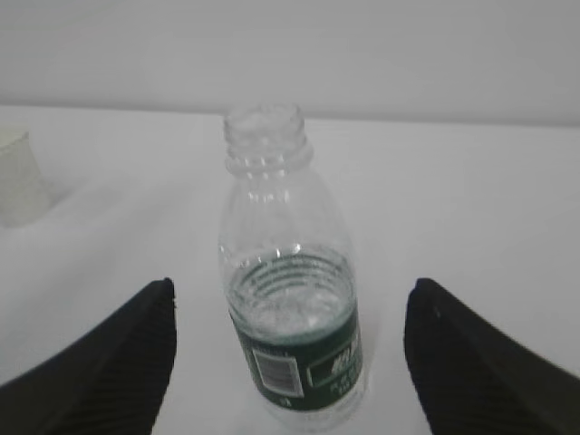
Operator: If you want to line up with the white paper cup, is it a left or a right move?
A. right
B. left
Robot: B. left
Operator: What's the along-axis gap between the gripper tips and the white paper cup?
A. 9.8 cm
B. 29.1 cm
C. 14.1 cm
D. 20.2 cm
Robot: B. 29.1 cm
